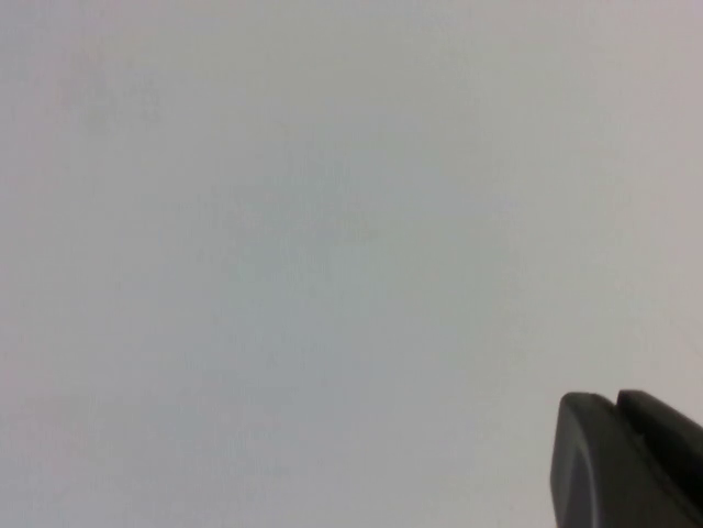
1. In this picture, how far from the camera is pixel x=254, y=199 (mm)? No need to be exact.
523
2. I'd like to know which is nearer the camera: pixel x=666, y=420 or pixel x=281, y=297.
pixel x=666, y=420
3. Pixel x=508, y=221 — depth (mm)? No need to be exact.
531
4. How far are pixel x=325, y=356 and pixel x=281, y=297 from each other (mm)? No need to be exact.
62
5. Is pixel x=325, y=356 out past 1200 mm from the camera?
No.
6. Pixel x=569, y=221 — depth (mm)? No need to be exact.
533
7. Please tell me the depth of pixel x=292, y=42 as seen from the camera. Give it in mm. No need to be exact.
504
